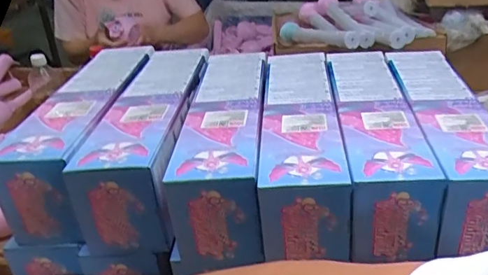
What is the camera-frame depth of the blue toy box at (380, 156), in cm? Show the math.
Edge pixels: (377, 52), (404, 261)
True span across the view ≈ 26.0 cm
Span in pixels = √((404 - 377)² + (261 - 52)²) = 211 px
Focal length ≈ 480 px
Distance from the camera = focal length × true span / span in pixels = 480 × 26.0 / 211 = 59.1 cm
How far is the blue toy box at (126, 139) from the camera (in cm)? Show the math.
Edge pixels: (155, 51), (116, 255)
True span across the view ≈ 26.5 cm
Span in pixels = √((155 - 116)² + (255 - 51)²) = 208 px
Distance from the camera = focal length × true span / span in pixels = 480 × 26.5 / 208 = 61.2 cm
